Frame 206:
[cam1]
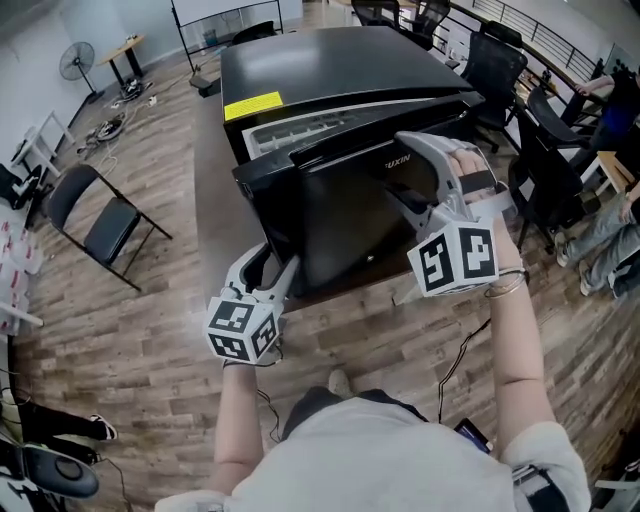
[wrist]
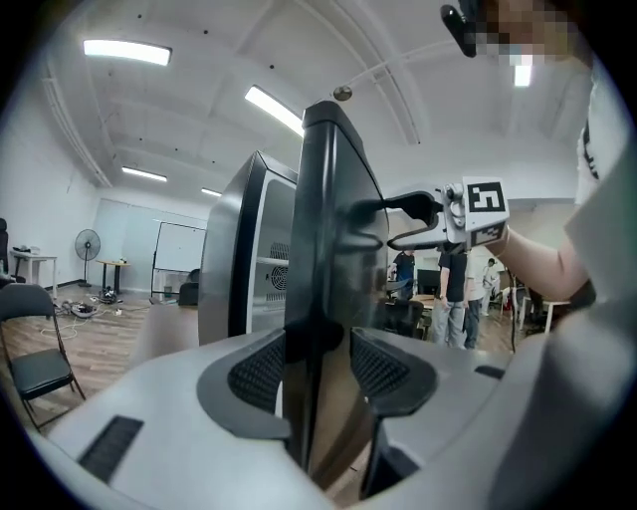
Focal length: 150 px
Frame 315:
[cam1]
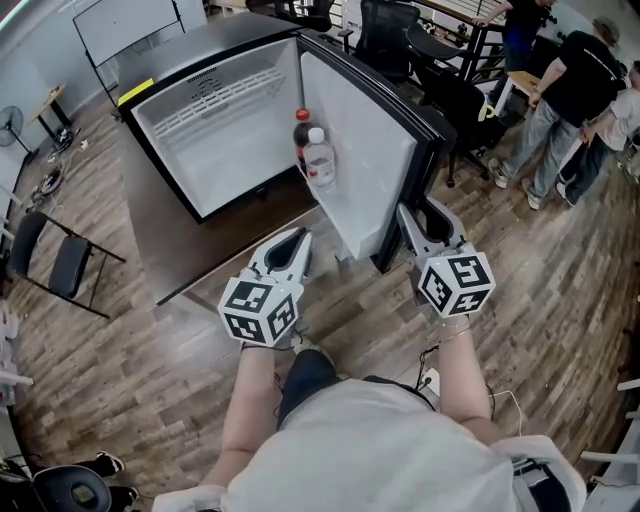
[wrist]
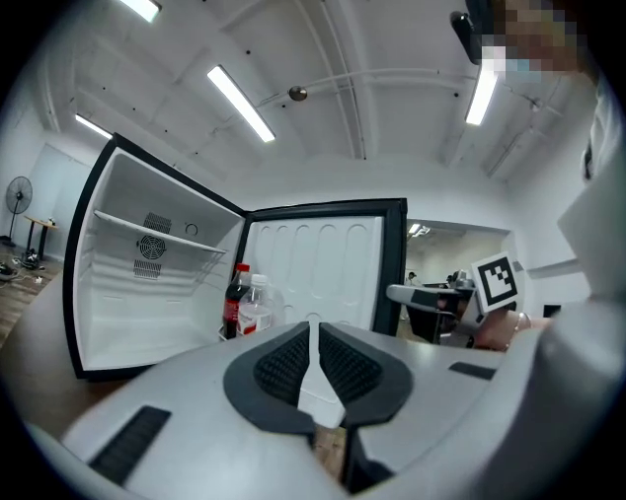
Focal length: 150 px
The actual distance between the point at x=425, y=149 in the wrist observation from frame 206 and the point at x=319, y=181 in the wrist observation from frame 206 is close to 3183 millimetres.
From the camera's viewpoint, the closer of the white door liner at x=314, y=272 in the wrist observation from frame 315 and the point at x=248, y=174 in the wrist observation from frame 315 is the white door liner at x=314, y=272 in the wrist observation from frame 315.
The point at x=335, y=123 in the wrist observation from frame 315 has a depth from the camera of 2149 millimetres.
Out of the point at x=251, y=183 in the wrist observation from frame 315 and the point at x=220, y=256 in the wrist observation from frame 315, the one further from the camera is the point at x=251, y=183 in the wrist observation from frame 315.
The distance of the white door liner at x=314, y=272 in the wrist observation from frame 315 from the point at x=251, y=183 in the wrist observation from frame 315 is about 4167 millimetres.
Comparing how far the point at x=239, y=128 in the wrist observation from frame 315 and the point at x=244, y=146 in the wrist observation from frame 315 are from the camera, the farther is the point at x=244, y=146 in the wrist observation from frame 315.
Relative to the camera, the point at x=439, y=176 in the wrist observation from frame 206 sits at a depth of 1836 millimetres.
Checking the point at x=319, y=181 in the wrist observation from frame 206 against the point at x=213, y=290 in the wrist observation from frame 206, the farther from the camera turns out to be the point at x=213, y=290 in the wrist observation from frame 206.
